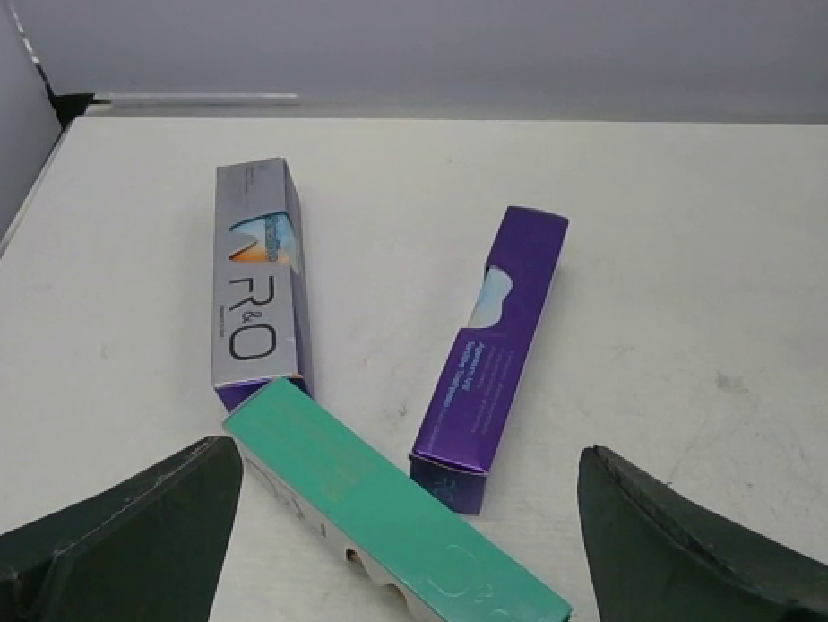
Prompt: Which direction in the image, down or up, should the teal carton near 491,613 be moved toward the purple carton near 459,434?
Response: up

Prompt: State whether the gripper appears to the left or right of the teal carton near 491,613 in the photo.
Response: left

Prompt: Would the fingertips stop short of being level with the purple carton near 459,434 if the gripper moved 50 mm the way it points? (yes/no)
Response: Yes

Prompt: Along the horizontal axis, does the purple carton near 459,434 sit right of the gripper? (yes/no)
Response: Yes

Prompt: After a forward step of 70 mm, would the gripper's fingertips sit short of the teal carton near 491,613? (yes/no)
Response: No

